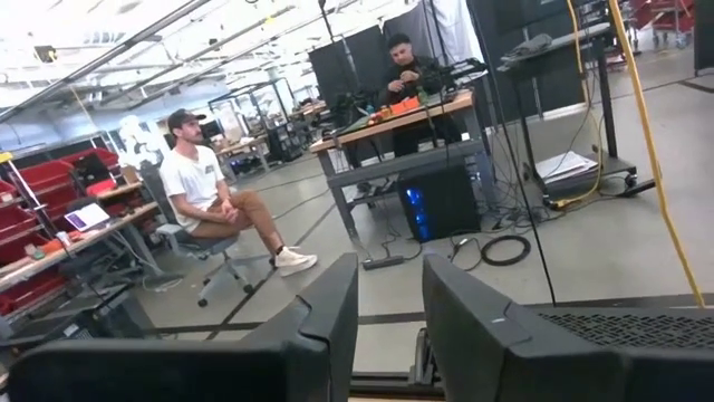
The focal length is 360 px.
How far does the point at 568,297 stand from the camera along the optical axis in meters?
1.561

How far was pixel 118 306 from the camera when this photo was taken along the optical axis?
82.19 inches

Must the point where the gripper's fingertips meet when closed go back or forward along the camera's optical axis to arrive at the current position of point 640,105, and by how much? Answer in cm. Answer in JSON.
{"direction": "forward", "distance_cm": 59.5}

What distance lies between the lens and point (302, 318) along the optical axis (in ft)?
0.211

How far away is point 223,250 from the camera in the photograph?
9.069ft

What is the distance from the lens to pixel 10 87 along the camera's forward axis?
3996 mm

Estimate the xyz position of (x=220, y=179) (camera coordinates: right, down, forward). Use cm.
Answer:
(-104.5, -17.7, 272.5)

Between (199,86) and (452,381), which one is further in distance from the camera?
(199,86)

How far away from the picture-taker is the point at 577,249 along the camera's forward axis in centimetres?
184.3

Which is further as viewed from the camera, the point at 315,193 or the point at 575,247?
the point at 315,193

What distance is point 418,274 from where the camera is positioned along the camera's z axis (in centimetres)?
214.4

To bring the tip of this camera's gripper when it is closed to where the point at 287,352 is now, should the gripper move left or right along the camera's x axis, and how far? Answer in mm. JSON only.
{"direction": "left", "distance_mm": 17}

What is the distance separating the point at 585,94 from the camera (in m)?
3.748

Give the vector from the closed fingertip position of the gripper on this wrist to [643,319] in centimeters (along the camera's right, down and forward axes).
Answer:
(53.2, 20.5, 57.1)

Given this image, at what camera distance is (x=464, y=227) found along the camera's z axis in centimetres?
237.6

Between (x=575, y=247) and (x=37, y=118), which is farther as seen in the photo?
(x=37, y=118)

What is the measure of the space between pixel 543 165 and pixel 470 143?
618mm

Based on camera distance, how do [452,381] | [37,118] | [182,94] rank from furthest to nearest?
[182,94] → [37,118] → [452,381]

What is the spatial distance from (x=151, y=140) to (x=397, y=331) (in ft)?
9.692

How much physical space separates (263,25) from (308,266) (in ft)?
12.735

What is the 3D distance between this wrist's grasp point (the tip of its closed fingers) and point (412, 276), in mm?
2103

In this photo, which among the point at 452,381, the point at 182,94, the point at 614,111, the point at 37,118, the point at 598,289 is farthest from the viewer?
the point at 182,94

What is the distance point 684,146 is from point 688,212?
94.0cm

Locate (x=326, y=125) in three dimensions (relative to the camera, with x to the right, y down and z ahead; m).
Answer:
(-0.267, -0.639, 2.998)

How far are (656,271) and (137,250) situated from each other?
3.959 m

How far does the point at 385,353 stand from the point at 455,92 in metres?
1.813

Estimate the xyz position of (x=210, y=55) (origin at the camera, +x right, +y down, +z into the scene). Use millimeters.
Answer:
(-2087, -2073, 5049)
